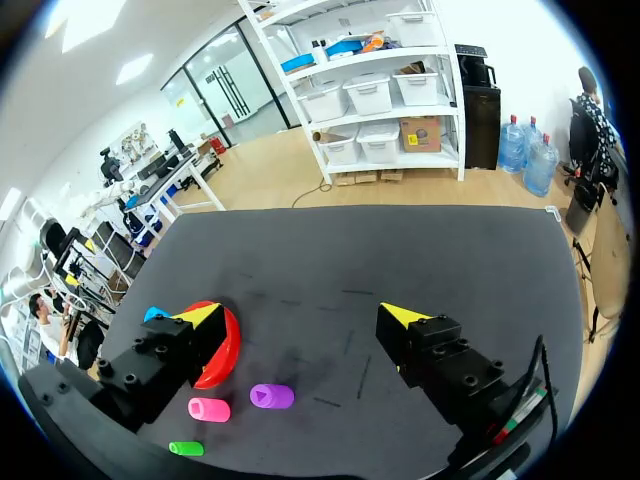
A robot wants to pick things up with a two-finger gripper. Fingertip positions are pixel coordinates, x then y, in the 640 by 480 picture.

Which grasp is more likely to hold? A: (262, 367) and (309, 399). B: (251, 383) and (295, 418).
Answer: B

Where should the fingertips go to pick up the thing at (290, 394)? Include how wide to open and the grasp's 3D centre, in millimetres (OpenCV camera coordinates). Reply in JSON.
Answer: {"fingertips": [[275, 377], [275, 415]], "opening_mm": 55, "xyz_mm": [-41, 204, 205]}

